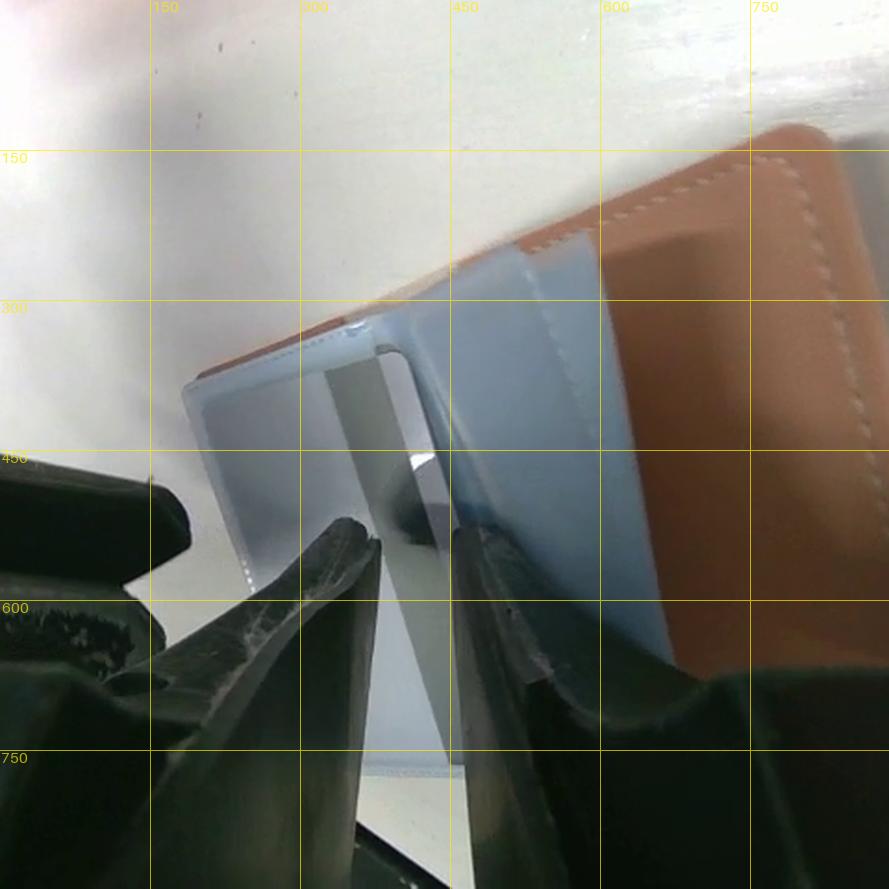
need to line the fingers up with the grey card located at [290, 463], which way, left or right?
For the grey card located at [290, 463], it's left.

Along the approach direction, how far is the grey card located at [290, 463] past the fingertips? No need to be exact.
About 24 millimeters.

